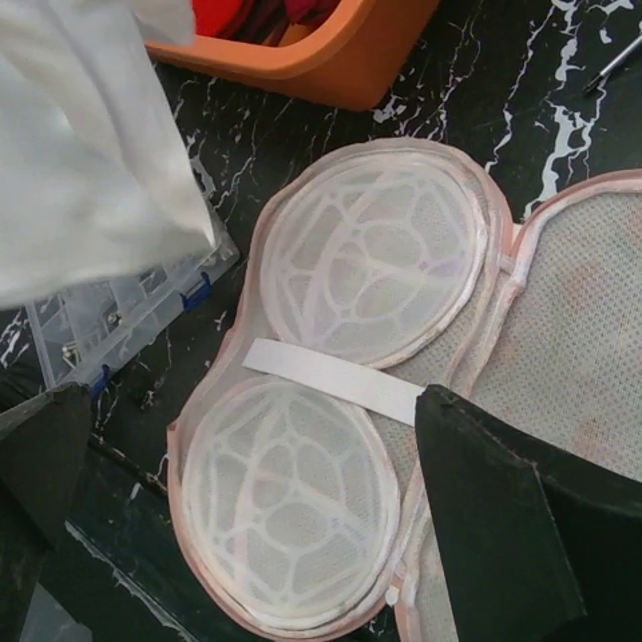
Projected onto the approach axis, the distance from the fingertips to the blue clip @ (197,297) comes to 0.213m.
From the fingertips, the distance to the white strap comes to 0.195m.
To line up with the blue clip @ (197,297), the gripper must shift left.
